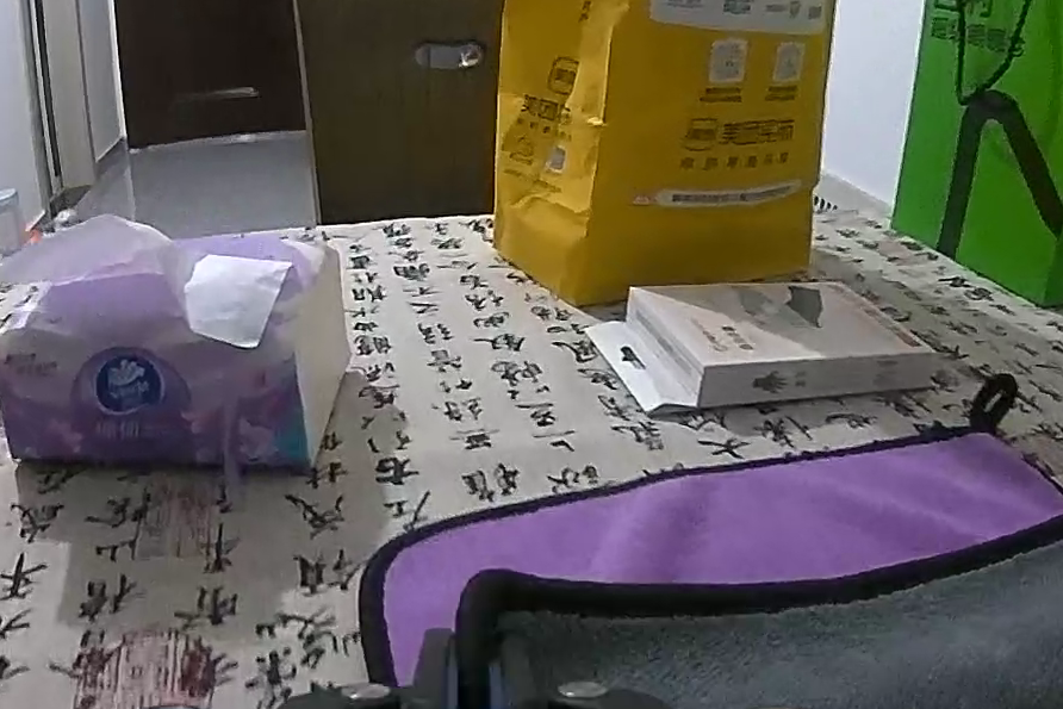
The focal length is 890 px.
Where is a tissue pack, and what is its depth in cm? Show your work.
Pixel: (171, 366)
Endpoints: (164, 464), (175, 238)
Size in the image = √((175 − 164)² + (464 − 238)²) = 226 px
Actual size ≈ 8.9 cm
Distance = focal length × actual size / size in the image = 890 × 8.9 / 226 = 35.0 cm
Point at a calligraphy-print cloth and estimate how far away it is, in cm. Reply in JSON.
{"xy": [4, 592], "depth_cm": 28.0}
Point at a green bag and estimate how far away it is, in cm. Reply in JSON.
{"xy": [1029, 104], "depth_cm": 49.2}
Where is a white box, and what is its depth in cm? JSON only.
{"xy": [778, 342], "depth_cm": 39.6}
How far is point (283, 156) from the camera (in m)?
3.98
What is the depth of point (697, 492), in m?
0.32
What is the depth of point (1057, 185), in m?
0.48
